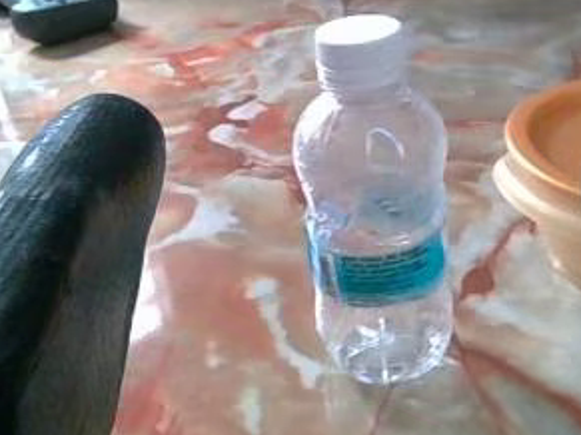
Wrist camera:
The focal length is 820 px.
> What distance separates the spot at pixel column 118, row 364 from the bottle at column 370, row 204? [millimeters]
Approximately 186 millimeters
> depth from camera for the spot at pixel column 552, row 204
[millimeters]
Approximately 318 millimeters
> Of the bottle at column 370, row 204 and the spot at pixel column 280, row 44, which sits deeper in the scene?
The spot at pixel column 280, row 44
